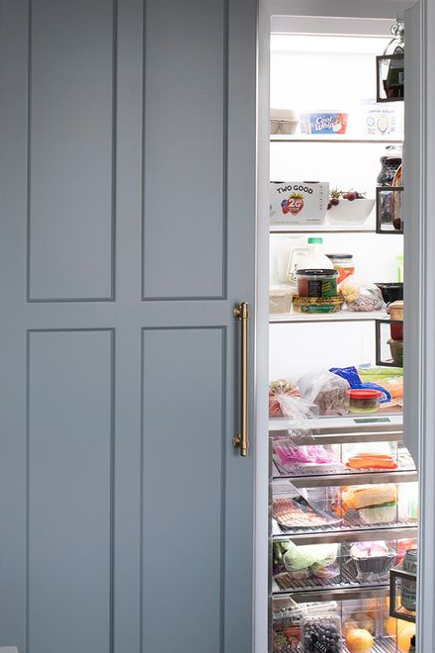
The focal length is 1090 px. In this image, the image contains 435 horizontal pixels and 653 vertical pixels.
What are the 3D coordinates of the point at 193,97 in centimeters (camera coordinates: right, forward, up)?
(-6, 270, 55)

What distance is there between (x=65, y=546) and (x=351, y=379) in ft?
3.00

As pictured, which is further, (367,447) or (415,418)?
(367,447)

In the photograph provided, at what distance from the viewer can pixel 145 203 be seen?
8.82 feet

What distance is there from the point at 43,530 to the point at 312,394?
0.83 m

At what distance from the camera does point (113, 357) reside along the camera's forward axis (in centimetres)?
268

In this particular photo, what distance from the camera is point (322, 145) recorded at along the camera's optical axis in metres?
3.12

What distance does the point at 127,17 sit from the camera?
2.67 metres

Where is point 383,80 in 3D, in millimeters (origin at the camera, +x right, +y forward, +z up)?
(431, 2875, 637)

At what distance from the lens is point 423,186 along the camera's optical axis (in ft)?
7.93

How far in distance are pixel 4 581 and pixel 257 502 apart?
0.66m

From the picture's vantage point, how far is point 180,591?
2.71 meters

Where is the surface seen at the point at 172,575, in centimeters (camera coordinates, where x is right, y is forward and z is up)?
(-11, 271, -62)

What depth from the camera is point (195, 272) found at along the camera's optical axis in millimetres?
2705

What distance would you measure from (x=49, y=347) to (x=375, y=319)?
0.89 m

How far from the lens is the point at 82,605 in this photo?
267 centimetres

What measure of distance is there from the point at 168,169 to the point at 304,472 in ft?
2.95

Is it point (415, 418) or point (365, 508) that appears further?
point (365, 508)

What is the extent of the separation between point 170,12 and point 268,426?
1.05 metres

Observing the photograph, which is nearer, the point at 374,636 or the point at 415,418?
the point at 415,418

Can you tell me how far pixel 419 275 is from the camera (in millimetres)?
2453
